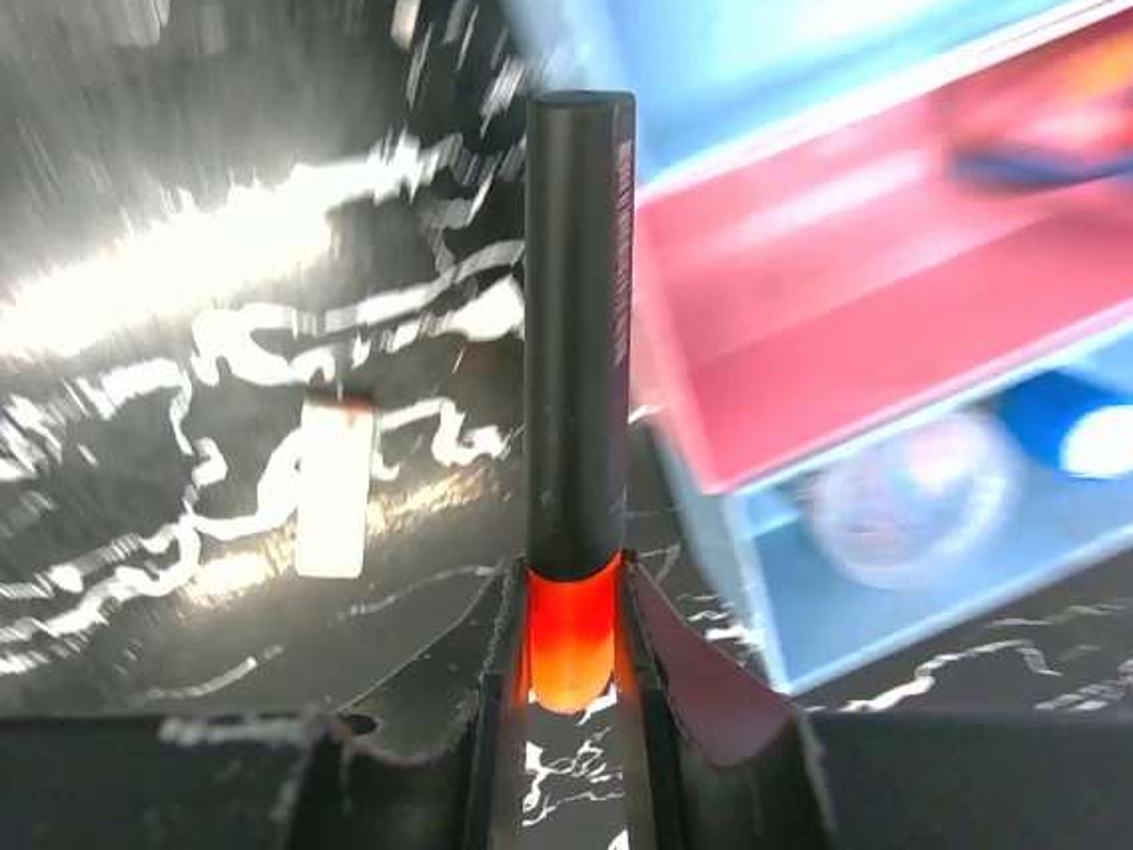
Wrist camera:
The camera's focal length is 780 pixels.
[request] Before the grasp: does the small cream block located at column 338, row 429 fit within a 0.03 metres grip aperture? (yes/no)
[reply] Yes
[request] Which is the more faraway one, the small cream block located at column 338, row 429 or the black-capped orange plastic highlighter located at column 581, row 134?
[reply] small cream block
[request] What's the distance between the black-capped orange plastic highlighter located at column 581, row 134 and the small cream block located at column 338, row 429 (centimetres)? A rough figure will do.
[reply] 15
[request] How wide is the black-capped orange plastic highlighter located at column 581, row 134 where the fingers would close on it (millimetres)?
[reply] 16
